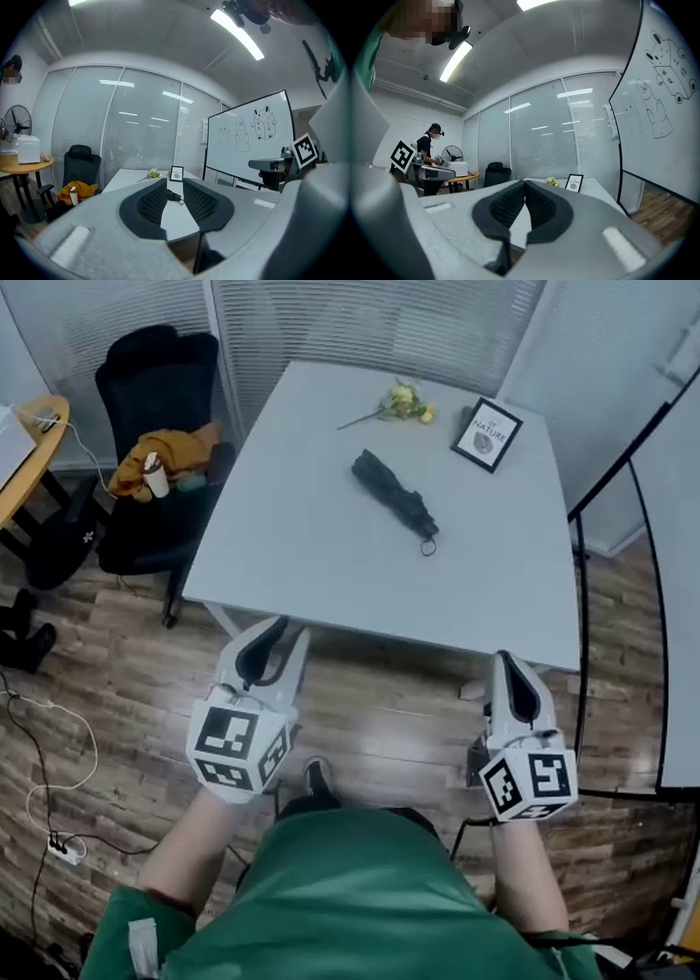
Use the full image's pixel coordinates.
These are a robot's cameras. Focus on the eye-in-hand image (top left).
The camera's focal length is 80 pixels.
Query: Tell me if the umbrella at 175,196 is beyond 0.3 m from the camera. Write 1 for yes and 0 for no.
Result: 1
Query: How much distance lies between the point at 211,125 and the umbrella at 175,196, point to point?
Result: 1.27 m
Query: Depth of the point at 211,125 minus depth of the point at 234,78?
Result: -0.66 m
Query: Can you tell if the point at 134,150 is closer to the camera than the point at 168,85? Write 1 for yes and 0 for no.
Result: 1
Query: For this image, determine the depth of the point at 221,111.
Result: 1.88 m
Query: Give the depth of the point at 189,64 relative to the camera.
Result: 1.61 m
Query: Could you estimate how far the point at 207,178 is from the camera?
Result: 1.63 m
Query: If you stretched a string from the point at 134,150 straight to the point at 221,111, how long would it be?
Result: 2.12 m
